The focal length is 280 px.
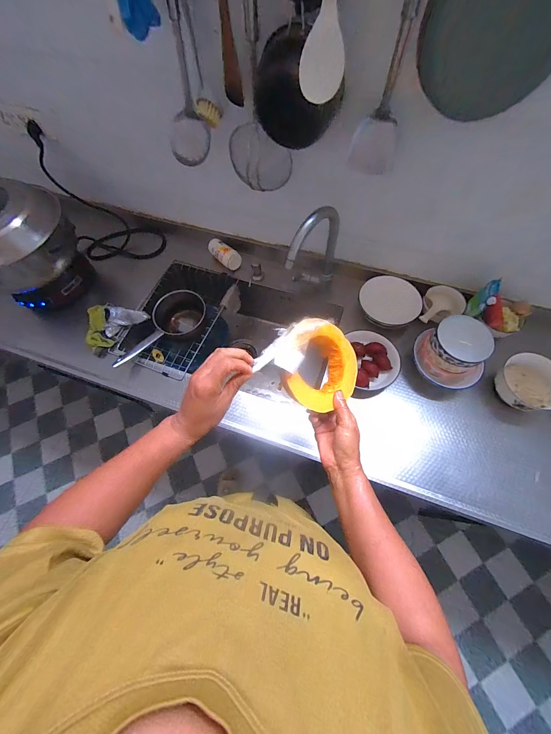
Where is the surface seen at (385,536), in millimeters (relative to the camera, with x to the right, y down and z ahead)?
(146, 225, 374)

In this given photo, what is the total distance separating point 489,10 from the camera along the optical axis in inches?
14.76

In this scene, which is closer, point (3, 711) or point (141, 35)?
point (3, 711)

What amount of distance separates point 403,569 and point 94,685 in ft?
1.104

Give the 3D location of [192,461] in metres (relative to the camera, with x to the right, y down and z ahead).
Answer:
(-0.422, 0.481, 1.435)

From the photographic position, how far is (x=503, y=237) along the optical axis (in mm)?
706

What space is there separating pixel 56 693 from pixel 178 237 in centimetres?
113.1

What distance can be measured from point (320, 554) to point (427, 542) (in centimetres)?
125.1

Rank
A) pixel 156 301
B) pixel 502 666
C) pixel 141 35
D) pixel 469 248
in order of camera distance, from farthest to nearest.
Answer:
pixel 502 666 → pixel 156 301 → pixel 469 248 → pixel 141 35

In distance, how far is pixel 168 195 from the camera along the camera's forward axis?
3.213 ft

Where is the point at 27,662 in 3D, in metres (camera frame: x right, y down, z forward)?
(-0.150, 0.179, 0.170)

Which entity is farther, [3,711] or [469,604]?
[469,604]

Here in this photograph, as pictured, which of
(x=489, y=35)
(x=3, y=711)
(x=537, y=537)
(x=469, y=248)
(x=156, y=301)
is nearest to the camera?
(x=3, y=711)

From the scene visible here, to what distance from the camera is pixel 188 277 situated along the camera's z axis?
960 millimetres

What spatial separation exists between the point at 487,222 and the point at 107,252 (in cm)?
116.4

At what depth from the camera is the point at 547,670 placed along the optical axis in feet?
3.477

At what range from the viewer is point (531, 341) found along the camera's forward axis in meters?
0.824

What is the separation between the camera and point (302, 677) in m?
0.194

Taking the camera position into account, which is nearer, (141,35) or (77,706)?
(77,706)

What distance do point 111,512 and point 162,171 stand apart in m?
1.030

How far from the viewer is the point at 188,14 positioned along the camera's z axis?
47.8 cm

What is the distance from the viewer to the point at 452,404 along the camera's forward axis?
29.10 inches

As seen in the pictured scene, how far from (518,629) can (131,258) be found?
6.782ft
